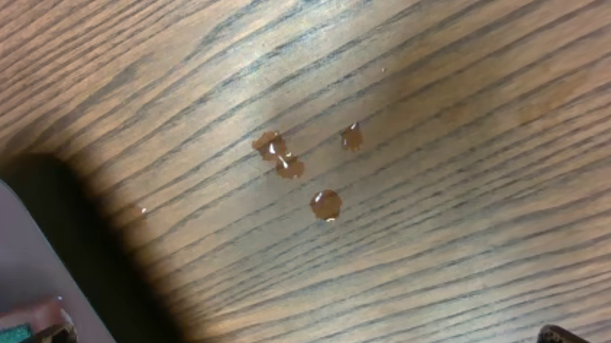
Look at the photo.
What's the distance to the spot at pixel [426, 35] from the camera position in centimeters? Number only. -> 17.9
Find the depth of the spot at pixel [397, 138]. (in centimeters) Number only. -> 19.1
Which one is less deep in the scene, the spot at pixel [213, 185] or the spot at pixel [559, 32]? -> spot at pixel [559, 32]
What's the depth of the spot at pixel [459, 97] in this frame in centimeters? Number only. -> 18.4
